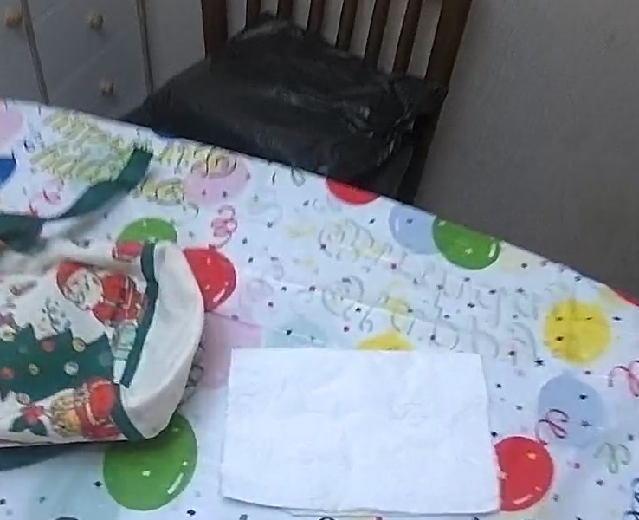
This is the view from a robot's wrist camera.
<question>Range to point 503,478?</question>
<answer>28.7 cm</answer>
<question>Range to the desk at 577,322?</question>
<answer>35.4 cm</answer>
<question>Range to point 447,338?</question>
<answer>34.0 cm</answer>
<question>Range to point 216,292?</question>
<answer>34.7 cm</answer>
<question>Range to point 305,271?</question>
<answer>36.3 cm</answer>
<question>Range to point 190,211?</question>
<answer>38.8 cm</answer>
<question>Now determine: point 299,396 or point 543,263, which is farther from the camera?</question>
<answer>point 543,263</answer>
